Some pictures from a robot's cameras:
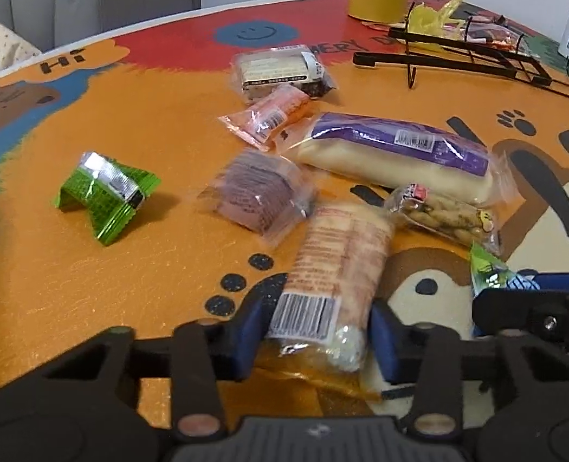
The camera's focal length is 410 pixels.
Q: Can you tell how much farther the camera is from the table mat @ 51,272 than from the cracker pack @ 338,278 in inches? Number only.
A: 1.2
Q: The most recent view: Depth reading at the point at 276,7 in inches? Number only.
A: 19.7
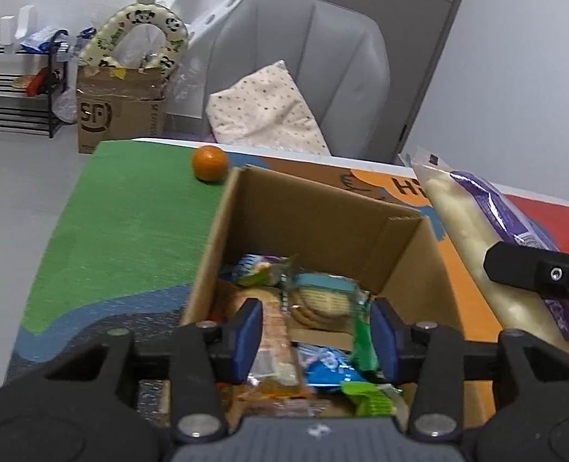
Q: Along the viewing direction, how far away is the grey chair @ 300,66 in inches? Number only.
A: 40.8
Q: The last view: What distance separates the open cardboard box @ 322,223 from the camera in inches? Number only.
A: 12.8
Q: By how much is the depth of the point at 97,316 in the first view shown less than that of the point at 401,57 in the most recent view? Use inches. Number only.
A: 68.2
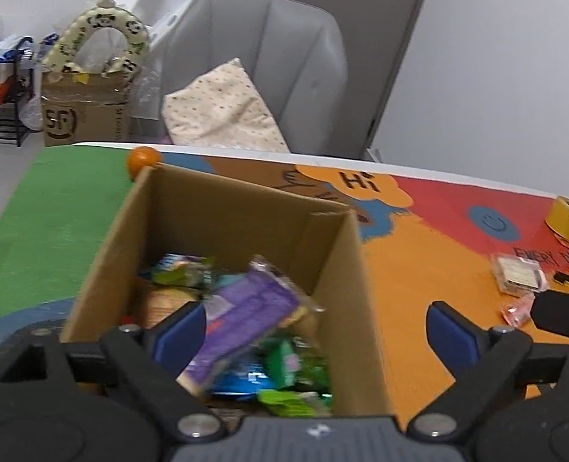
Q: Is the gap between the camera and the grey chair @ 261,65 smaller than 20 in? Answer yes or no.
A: No.
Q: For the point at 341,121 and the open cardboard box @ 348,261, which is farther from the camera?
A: point at 341,121
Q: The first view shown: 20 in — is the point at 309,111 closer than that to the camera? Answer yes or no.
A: Yes.
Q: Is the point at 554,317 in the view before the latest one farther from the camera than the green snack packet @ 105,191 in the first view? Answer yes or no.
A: No.
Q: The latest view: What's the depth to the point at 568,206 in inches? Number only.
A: 22.7
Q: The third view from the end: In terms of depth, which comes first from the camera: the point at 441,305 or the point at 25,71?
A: point at 441,305
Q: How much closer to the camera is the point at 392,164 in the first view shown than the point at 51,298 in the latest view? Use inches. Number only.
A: 2.7
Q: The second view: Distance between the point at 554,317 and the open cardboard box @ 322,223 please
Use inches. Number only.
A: 8.2
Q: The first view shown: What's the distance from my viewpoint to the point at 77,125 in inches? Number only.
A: 11.0
